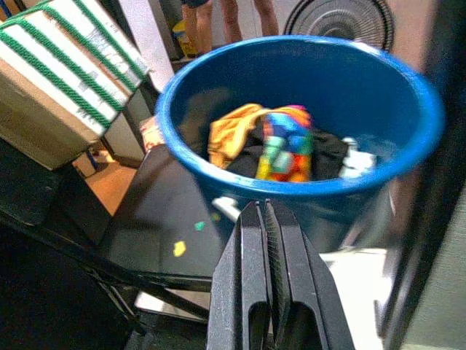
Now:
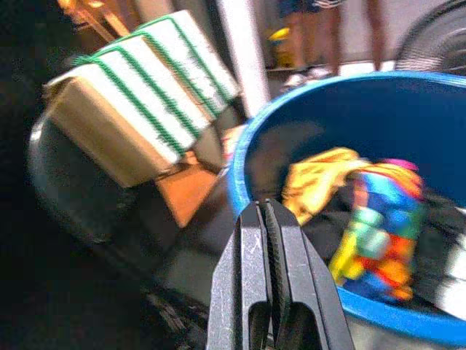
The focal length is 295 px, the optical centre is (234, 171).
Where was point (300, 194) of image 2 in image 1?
[221, 146]
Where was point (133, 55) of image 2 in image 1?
[38, 29]
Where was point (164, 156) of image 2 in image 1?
[89, 127]
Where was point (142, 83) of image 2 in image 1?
[53, 57]
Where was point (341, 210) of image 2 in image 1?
[255, 144]
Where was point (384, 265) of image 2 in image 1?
[291, 177]
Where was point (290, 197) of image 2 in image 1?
[214, 151]
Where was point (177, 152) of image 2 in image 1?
[101, 124]
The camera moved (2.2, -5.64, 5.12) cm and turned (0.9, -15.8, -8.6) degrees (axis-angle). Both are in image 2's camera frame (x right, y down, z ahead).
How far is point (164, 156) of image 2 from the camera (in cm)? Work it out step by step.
Match in image 1: (89, 127)
Lens distortion: small
Corrected for the turn = (89, 127) rotated by (-0.9, 15.8, 8.6) degrees = (187, 122)
Shift in y = 122 - 156 = -34 px
Pixels from centre = 122 - 171 = -49 px
Depth = (focal length * move down - pixels from centre * move ahead) / shift = (295 * (-5.64) - (-49) * 5.12) / (-34) = (-1663.8 - (-250.88)) / (-34) = -1412.92 / (-34) = 41.6 cm
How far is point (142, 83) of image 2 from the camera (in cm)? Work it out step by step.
Match in image 1: (53, 57)
Lens distortion: small
Corrected for the turn = (53, 57) rotated by (-0.9, 15.8, 8.6) degrees = (167, 57)
Shift in y = 57 - 83 = -26 px
Pixels from centre = 57 - 171 = -114 px
Depth = (focal length * move down - pixels from centre * move ahead) / shift = (295 * (-5.64) - (-114) * 5.12) / (-26) = (-1663.8 - (-583.68)) / (-26) = -1080.12 / (-26) = 41.5 cm
